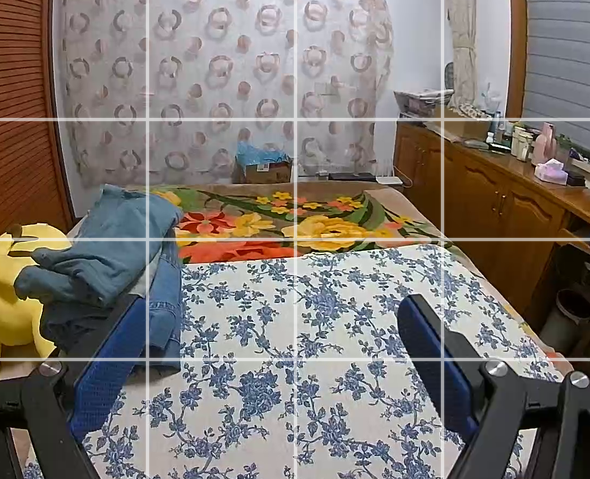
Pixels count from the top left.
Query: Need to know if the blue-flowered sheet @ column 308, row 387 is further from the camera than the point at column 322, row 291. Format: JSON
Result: {"answer": false}
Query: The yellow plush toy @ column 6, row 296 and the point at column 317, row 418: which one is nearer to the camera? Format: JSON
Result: {"answer": "point at column 317, row 418"}
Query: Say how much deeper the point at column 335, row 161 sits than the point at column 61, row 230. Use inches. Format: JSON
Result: {"answer_in": 43.9}
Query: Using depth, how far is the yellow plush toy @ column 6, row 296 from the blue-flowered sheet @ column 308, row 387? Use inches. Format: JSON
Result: {"answer_in": 22.5}
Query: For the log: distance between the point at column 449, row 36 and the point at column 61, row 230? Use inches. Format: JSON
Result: {"answer_in": 104.2}
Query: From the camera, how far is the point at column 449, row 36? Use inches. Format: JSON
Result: {"answer_in": 74.8}
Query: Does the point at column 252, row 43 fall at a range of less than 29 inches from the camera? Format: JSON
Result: {"answer": false}
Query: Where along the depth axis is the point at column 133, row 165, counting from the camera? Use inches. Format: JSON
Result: {"answer_in": 76.1}
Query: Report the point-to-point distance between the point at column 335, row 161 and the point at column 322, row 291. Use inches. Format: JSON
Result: {"answer_in": 71.2}
